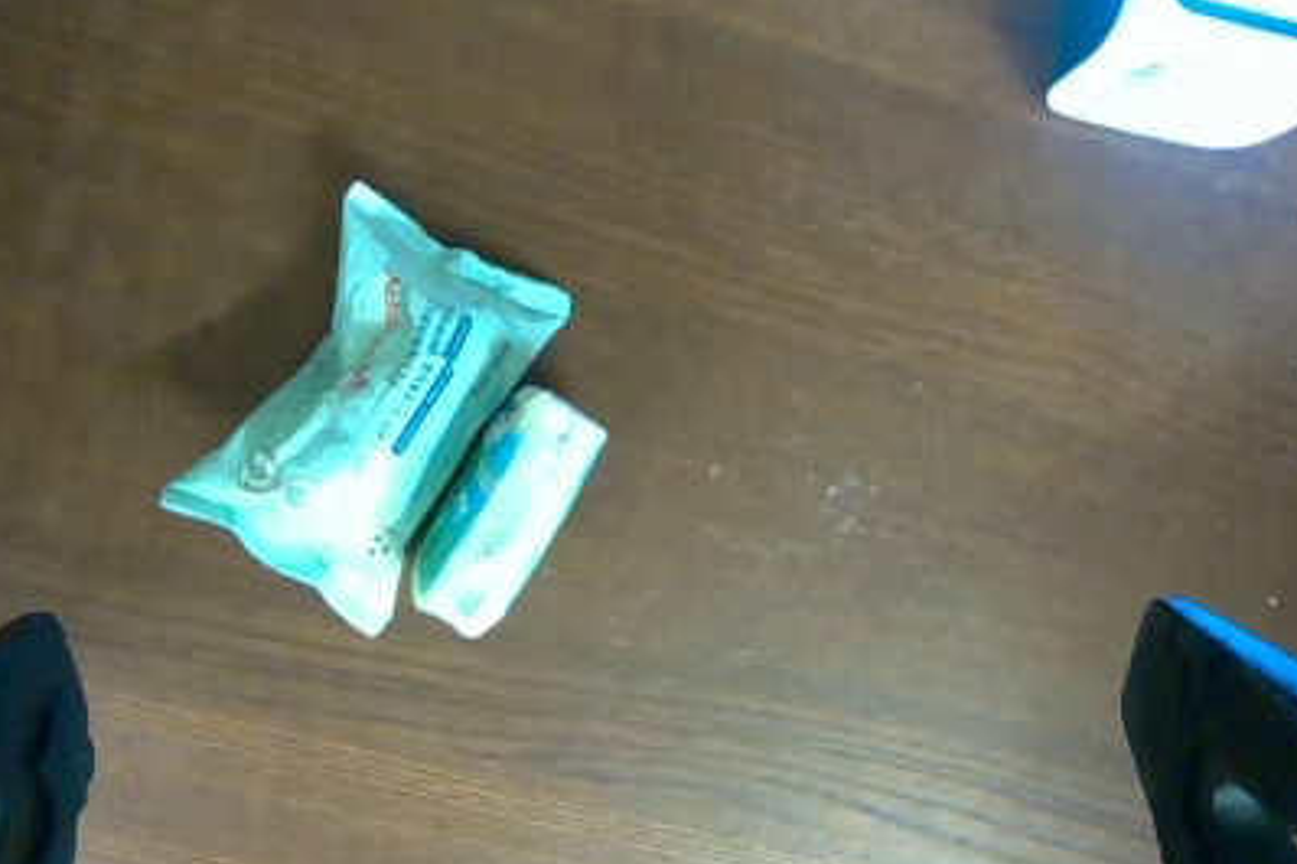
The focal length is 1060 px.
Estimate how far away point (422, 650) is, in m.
0.364
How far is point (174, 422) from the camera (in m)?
0.357
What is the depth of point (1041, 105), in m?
0.408
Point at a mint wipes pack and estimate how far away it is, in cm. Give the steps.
Location: (324, 480)
Opposite edges: (270, 566), (464, 253)
Size in pixels = √((464 - 270)² + (566 - 253)²) = 368 px
Physical size ≈ 11.7 cm
Depth = focal length × physical size / size in pixels = 1060 × 11.7 / 368 = 33.7 cm
